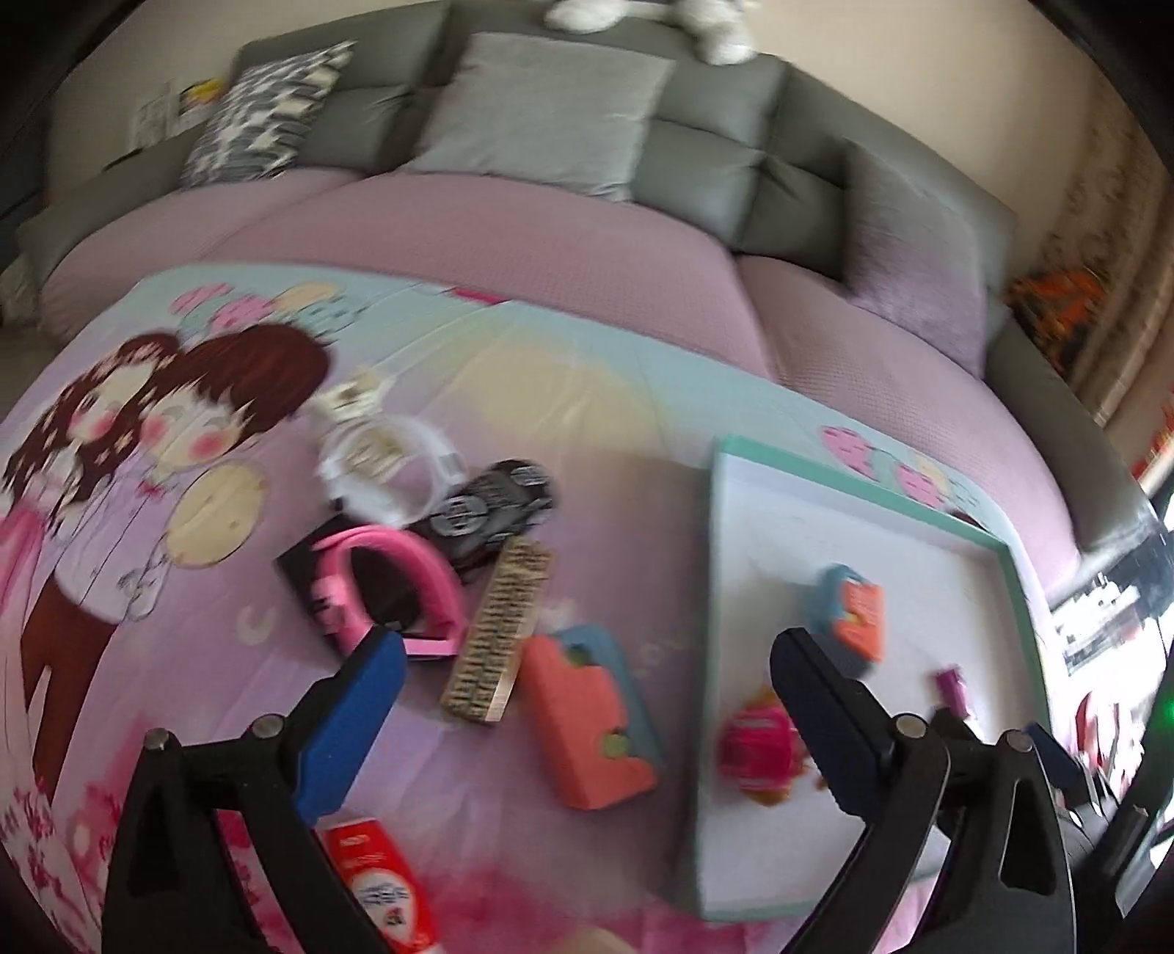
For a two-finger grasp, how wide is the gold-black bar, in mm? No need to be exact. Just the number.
23

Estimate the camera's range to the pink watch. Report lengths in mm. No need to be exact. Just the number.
153

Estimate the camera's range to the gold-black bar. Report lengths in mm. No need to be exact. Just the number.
168

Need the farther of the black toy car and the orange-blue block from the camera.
black toy car

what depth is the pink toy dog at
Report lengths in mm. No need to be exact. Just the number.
133

